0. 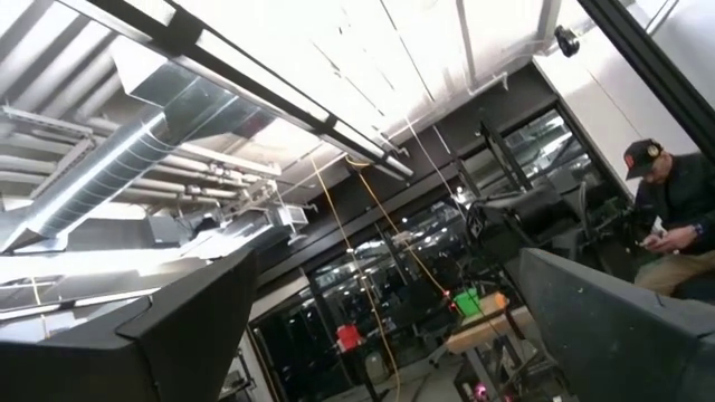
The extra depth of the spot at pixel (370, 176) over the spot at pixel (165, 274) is 3.2 ft.
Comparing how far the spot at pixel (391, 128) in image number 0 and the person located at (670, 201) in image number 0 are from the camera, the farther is the spot at pixel (391, 128) in image number 0.
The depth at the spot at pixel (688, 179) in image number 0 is 6.4 ft.
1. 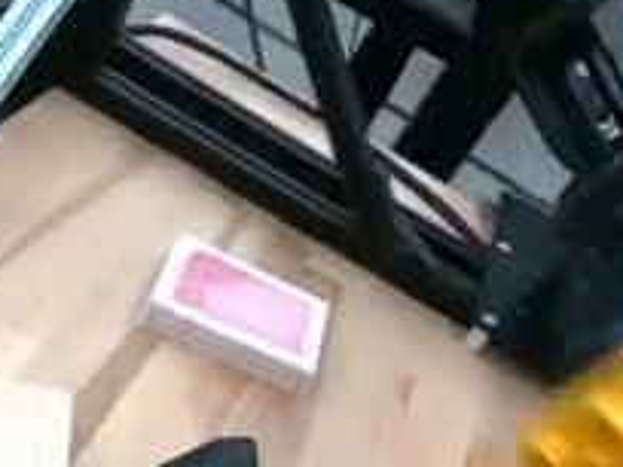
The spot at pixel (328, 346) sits 1.9 ft from the camera.
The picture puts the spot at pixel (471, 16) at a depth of 3.3 ft.
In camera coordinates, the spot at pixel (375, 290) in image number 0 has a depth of 16.8 ft.
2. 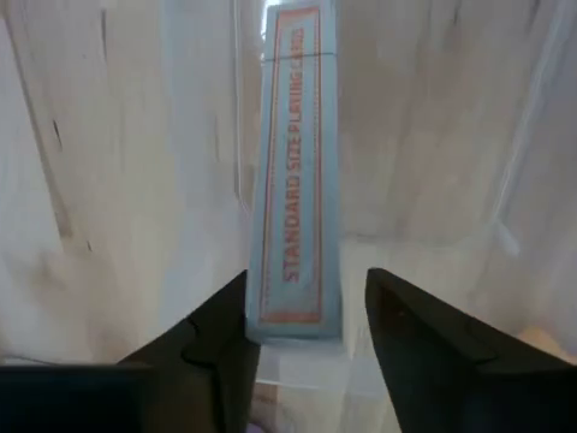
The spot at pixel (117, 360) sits 0.9 ft from the camera.
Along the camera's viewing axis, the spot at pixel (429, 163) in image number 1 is 3.7 ft out.
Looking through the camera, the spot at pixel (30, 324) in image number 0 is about 11.3 ft away.
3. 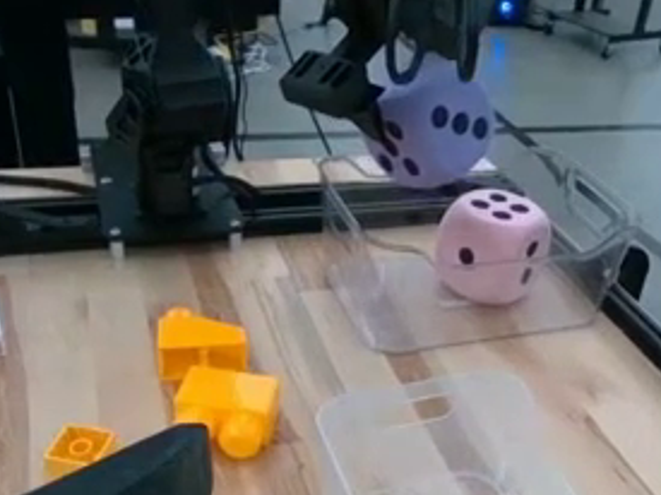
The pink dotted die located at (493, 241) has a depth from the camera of 2.2 ft.
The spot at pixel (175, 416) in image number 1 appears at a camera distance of 1.6 ft.
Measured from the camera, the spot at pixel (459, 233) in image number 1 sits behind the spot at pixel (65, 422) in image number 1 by 1.0 ft.
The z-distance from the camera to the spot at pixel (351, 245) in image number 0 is 17.7 ft.
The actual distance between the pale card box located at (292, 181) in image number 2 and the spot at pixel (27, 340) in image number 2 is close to 0.9 ft.
